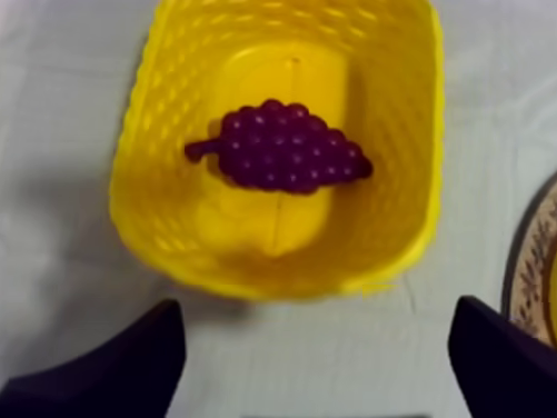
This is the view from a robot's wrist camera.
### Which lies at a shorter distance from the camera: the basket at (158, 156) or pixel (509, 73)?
the basket at (158, 156)

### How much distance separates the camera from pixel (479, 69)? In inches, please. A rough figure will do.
14 in

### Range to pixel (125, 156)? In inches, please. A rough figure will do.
9 in

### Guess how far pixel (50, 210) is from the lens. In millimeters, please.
351 mm

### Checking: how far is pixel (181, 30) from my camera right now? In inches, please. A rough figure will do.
11 in

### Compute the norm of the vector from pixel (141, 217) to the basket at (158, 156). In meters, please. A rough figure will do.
0.05 m

